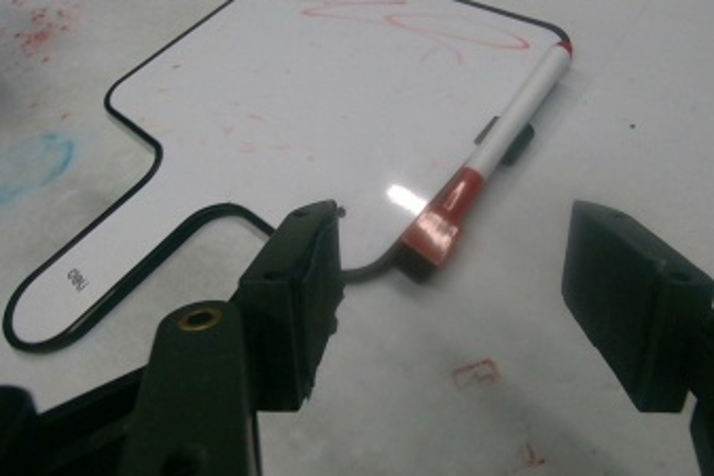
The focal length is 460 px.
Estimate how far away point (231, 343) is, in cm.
6.4
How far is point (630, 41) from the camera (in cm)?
21.3
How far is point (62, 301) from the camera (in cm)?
18.0
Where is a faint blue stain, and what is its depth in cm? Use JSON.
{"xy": [34, 161], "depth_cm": 23.7}
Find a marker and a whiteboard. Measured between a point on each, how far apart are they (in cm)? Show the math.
Marker: at (431, 235), depth ≈ 16.1 cm
Whiteboard: at (344, 77), depth ≈ 22.6 cm
Difference in the image plane ≈ 8.6 cm
Depth difference = 22.6 − 16.1 = 6.5 cm
Straight-line distance = √(difference in the image plane² + depth difference²) = √(8.6² + 6.5²) = 10.8 cm
